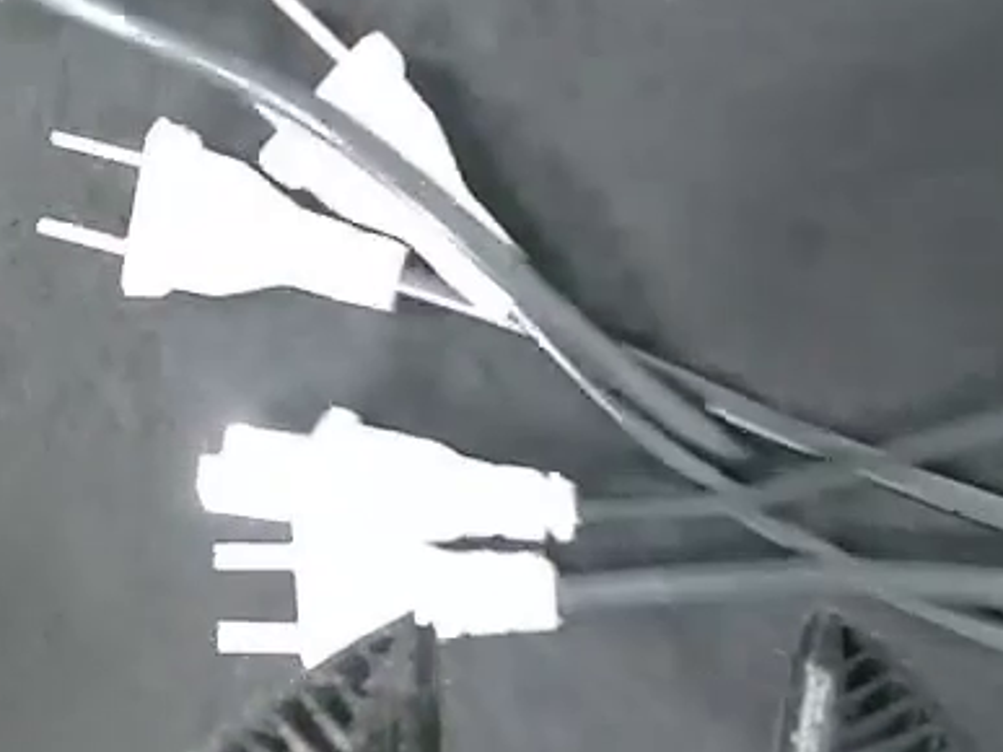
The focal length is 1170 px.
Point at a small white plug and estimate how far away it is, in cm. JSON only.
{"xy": [213, 229], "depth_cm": 16.8}
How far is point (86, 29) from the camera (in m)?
0.170
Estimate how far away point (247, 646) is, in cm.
19.0
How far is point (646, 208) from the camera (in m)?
0.162
